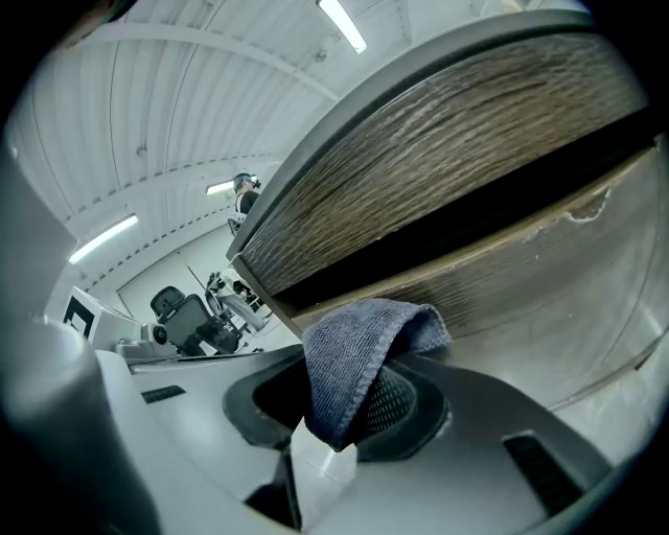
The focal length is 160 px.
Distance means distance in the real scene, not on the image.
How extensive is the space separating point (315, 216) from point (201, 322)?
155.8 cm

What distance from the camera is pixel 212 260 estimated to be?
3365 millimetres

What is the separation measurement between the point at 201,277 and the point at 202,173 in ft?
7.652

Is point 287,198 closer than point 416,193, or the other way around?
point 416,193

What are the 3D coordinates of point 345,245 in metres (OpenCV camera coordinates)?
(0.005, -0.012, 0.088)

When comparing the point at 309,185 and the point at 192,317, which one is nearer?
the point at 309,185

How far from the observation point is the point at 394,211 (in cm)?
6.9

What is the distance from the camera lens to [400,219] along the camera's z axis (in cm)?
7.0

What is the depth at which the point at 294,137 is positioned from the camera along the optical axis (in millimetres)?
2948

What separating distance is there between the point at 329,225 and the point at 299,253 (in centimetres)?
3.2

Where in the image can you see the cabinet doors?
(522, 283)

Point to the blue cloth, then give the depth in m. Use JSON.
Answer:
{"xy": [361, 349], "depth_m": 0.067}

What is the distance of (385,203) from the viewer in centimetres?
6.9

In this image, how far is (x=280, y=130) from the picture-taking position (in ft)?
8.055

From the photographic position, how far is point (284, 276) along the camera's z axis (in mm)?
122

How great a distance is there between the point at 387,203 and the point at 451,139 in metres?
0.039

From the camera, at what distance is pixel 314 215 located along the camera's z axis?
0.086 metres

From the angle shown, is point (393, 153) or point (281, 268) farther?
point (281, 268)

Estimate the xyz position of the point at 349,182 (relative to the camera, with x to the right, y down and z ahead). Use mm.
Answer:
(6, -40, 70)
